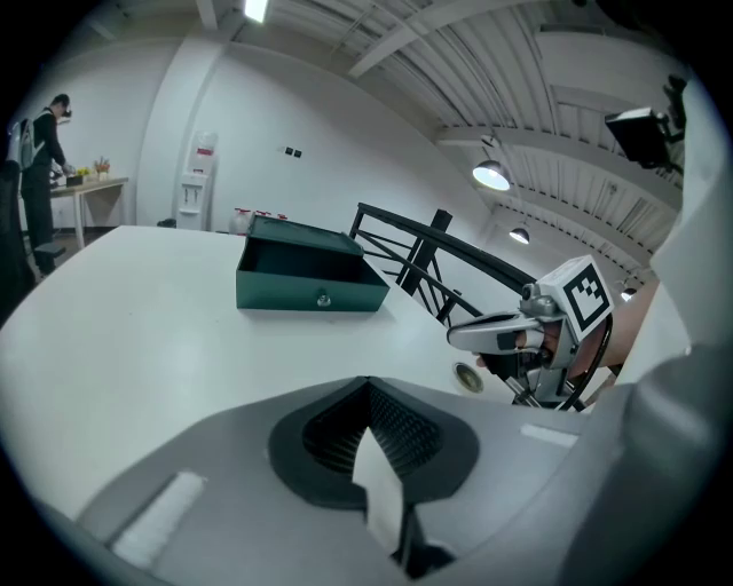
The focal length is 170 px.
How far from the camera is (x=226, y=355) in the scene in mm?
138

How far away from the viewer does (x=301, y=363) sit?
0.172 m

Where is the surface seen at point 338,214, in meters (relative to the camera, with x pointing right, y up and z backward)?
(-0.429, 1.199, -2.500)

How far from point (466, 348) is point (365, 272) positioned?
0.797ft

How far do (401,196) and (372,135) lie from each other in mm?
1098

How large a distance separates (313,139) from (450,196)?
292.1 cm

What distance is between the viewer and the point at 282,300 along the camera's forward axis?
219mm

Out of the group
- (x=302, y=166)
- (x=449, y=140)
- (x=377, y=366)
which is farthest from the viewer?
(x=449, y=140)

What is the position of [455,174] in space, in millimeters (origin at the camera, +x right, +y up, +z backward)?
(1887, 2516, -3019)

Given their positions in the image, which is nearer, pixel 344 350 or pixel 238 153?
pixel 344 350

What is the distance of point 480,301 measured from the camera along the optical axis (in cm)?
396.7

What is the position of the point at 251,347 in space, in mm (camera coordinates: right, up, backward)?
(-122, -59, -160)

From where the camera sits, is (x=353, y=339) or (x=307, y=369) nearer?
(x=307, y=369)

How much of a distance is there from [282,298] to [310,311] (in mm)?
50

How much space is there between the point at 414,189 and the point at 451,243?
2748 millimetres

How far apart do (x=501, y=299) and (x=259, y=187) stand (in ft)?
17.090

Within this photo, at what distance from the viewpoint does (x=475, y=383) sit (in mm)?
237

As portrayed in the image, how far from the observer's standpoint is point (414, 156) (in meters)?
2.465

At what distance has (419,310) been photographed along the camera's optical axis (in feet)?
1.358

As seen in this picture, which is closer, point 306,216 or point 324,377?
point 324,377

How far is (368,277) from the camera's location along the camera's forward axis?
13.96 inches

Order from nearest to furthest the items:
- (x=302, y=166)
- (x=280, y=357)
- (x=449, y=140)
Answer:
(x=280, y=357), (x=302, y=166), (x=449, y=140)

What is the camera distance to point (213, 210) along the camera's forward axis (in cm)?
158.3
